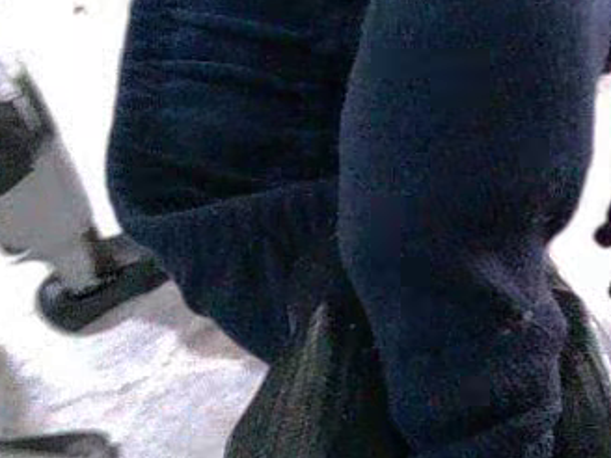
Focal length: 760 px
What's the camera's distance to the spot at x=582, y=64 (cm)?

Its depth is about 6.3 cm.

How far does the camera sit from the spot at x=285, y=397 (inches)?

Approximately 2.6 in.

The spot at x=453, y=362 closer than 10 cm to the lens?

Yes

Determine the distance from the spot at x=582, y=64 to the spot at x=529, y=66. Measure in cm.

They're about 0.6 cm apart.

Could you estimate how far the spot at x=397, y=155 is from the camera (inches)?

I'd estimate 2.5 in.

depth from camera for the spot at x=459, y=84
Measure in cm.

About 6.2 cm from the camera.

